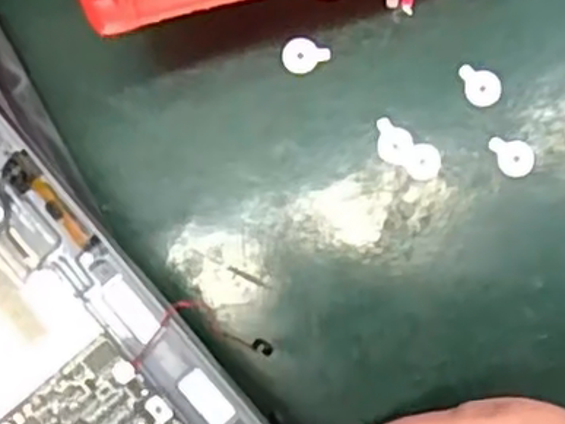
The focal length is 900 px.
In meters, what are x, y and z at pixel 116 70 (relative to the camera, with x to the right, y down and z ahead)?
(-0.044, -0.037, 0.238)

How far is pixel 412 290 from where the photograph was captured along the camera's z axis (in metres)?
0.236

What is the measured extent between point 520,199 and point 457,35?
47 millimetres

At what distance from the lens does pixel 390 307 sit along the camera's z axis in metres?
0.235

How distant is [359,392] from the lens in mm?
231

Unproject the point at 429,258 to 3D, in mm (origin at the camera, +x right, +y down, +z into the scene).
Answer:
(39, 12, 236)

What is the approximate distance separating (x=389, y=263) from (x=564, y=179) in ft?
0.165

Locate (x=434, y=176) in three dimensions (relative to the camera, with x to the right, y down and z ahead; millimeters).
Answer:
(40, -9, 238)

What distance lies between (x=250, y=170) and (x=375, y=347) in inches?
2.24

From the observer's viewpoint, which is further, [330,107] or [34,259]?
[330,107]

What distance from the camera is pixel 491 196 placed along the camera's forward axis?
23.7cm

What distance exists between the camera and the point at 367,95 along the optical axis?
9.43 inches

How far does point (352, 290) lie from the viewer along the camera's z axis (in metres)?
0.234

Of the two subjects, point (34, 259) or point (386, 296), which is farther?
point (386, 296)

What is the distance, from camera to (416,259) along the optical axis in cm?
23.6

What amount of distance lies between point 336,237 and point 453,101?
0.156 feet

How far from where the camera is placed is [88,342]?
196 millimetres

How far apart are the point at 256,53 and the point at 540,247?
0.091 metres

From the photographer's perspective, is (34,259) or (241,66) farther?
(241,66)

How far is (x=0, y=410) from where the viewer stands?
0.636 ft

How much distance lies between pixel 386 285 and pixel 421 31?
0.224 feet
